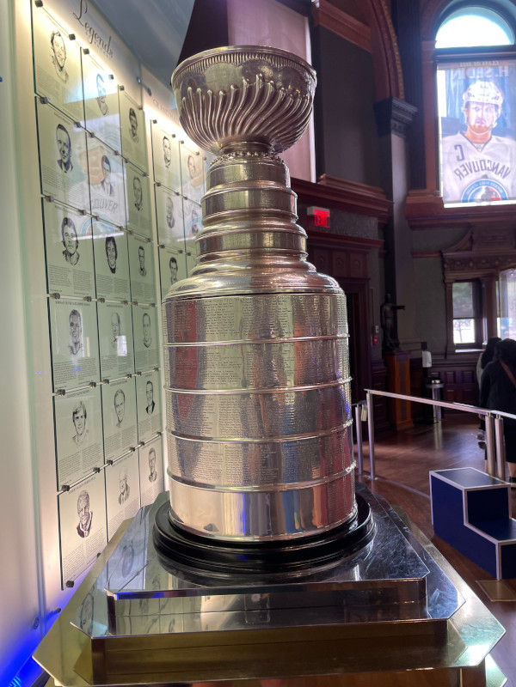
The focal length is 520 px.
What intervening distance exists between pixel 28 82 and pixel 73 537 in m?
2.09

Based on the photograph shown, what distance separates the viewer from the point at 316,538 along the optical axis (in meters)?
1.49

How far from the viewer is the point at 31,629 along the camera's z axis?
216cm

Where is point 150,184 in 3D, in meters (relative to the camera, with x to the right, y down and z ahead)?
(-0.77, -1.14, 3.73)

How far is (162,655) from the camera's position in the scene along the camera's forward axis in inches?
49.1

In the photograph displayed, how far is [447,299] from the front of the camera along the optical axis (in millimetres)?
10414

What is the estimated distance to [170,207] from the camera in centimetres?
405

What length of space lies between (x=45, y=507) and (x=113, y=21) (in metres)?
2.80

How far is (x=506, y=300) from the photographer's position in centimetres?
1010

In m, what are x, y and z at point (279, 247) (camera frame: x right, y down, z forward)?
(0.06, -0.29, 1.57)

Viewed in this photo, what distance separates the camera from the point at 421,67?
9.96 meters

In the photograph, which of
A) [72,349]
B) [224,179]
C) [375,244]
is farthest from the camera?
[375,244]

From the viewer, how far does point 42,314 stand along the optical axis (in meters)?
2.28

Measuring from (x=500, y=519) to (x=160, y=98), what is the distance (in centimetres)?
391

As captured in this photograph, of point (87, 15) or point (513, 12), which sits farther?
point (513, 12)

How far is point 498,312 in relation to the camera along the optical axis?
10.2 meters

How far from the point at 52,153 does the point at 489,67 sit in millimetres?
10797

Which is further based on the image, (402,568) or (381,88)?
(381,88)

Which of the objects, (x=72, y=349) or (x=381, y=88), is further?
(x=381, y=88)

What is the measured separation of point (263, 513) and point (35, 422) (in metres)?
1.23

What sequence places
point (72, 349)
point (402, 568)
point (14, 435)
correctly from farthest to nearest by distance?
1. point (72, 349)
2. point (14, 435)
3. point (402, 568)

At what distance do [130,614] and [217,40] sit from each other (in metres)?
6.85

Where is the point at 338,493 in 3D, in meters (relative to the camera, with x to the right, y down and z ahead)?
(0.24, 0.45, 1.56)
